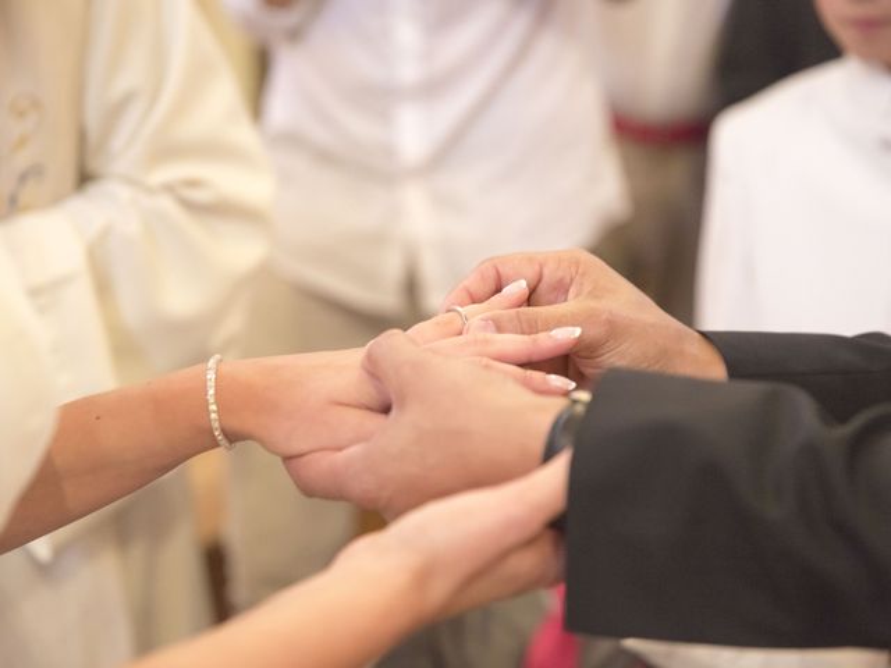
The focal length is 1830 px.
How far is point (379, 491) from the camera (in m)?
0.841
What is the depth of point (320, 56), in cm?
136.8
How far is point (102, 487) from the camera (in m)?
0.920
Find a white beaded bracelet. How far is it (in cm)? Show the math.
Pixel: (213, 402)
Opposite edges: (210, 358), (223, 448)
Apparent span = √((223 - 210)² + (448 - 358)²) = 91 px
True span ≈ 4.6 cm
Distance from the camera = focal length × true span / apparent span = 1830 × 4.6 / 91 = 92.5 cm
